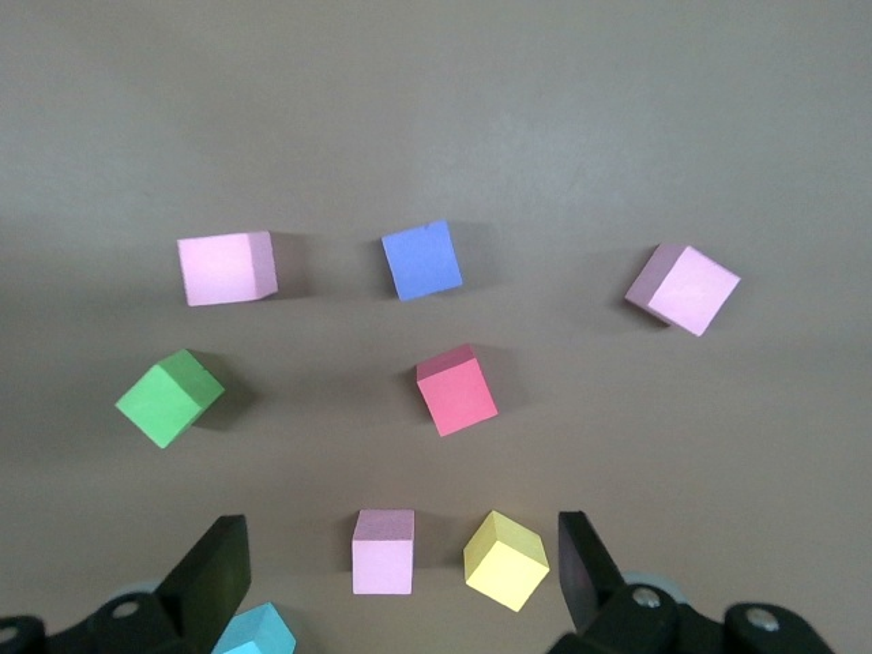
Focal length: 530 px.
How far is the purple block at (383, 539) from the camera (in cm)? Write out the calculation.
Real span: about 8.1 cm
Edge pixels: (383, 510), (383, 593)
Span in pixels = 593 - 510 = 83 px
Distance from the camera = focal length * real span / span in pixels = 530 * 8.1 / 83 = 51.7 cm
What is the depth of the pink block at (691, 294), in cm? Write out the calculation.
Real span: about 7.8 cm
Edge pixels: (646, 265), (717, 310)
Span in pixels = sqrt((717 - 646)^2 + (310 - 265)^2) = 84 px
Distance from the camera = focal length * real span / span in pixels = 530 * 7.8 / 84 = 49.2 cm
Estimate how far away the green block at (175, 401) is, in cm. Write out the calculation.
Real span: about 6.2 cm
Edge pixels: (146, 372), (194, 421)
Span in pixels = sqrt((194 - 146)^2 + (421 - 372)^2) = 69 px
Distance from the camera = focal length * real span / span in pixels = 530 * 6.2 / 69 = 47.6 cm
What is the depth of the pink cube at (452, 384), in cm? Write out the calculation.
Real span: about 7.6 cm
Edge pixels: (440, 354), (469, 426)
Span in pixels = sqrt((469 - 440)^2 + (426 - 354)^2) = 78 px
Distance from the camera = focal length * real span / span in pixels = 530 * 7.6 / 78 = 51.6 cm
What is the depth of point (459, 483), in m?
0.570
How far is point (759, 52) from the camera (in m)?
0.483
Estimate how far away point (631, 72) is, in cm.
48.6
